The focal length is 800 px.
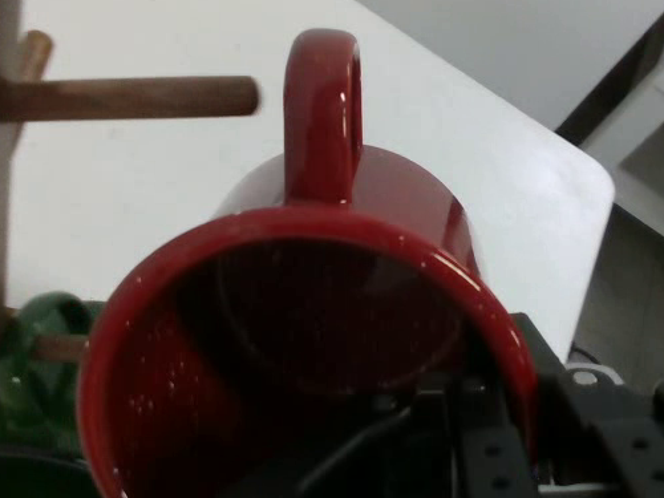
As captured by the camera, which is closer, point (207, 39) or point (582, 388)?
point (582, 388)

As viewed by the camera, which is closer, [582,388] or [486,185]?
[582,388]

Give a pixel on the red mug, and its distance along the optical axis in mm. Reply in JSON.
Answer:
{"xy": [300, 361], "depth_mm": 232}

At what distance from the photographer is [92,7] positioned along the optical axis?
0.621m

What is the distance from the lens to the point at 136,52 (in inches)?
24.16

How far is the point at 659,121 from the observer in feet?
4.165

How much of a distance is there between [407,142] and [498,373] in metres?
0.534

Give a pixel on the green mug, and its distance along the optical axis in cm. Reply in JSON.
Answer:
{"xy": [21, 473], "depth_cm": 29.2}

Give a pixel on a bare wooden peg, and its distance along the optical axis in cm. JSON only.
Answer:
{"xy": [128, 97], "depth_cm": 18.5}

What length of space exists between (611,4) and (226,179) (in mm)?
778

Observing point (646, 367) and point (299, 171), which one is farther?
point (646, 367)

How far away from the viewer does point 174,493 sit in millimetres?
182

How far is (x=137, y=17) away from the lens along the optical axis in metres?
0.633

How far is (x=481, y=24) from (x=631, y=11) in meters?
0.209

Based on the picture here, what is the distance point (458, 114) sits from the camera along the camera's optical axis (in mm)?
719

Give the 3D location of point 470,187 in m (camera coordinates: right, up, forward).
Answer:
(0.117, 0.052, 0.672)

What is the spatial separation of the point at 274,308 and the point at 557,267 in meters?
0.477

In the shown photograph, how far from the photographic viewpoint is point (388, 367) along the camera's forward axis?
0.231 meters

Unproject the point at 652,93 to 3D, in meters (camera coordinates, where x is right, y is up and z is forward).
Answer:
(0.498, 0.242, 1.240)

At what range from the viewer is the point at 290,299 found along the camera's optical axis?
0.225m
